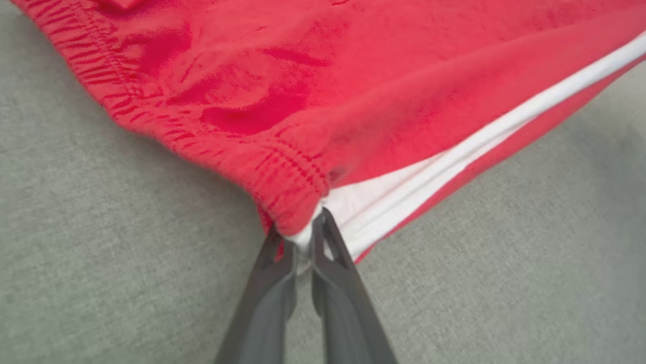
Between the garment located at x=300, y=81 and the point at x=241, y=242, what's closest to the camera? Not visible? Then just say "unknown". point at x=241, y=242
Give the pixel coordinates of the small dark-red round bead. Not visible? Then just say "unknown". unknown
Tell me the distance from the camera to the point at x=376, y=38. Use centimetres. 19.6
